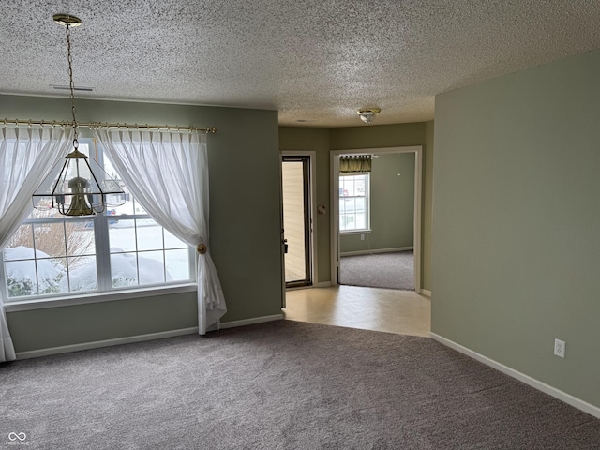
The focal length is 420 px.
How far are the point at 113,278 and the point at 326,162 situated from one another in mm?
3381

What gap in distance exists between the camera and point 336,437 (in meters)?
2.62

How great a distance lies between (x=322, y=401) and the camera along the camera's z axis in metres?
3.05

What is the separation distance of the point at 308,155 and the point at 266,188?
161 cm

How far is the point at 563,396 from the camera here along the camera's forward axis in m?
2.98

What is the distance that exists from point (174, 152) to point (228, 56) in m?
1.76

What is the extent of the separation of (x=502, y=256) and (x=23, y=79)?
13.1 ft

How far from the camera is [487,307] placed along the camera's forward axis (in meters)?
3.57

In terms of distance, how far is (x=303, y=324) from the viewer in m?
4.75

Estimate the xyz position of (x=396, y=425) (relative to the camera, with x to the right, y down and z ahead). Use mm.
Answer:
(623, 1298, 2736)

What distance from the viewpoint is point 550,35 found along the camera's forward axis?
2395 millimetres

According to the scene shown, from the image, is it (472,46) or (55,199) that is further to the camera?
(472,46)

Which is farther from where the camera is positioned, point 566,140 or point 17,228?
point 17,228

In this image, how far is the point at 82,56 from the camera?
2.68 meters

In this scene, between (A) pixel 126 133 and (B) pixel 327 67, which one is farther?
(A) pixel 126 133

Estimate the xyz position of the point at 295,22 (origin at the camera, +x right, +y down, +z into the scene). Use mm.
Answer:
(-21, -1029, 2150)

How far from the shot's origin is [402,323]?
15.5 ft

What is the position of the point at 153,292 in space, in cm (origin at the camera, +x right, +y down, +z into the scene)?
(-151, 70, 433)

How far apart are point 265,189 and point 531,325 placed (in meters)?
2.89

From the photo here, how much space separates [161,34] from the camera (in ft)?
7.54

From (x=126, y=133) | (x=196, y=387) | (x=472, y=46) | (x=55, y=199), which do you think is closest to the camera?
(x=55, y=199)

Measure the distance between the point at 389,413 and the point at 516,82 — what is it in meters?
2.61

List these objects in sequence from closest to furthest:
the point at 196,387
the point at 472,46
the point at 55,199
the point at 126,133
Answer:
the point at 55,199 → the point at 472,46 → the point at 196,387 → the point at 126,133
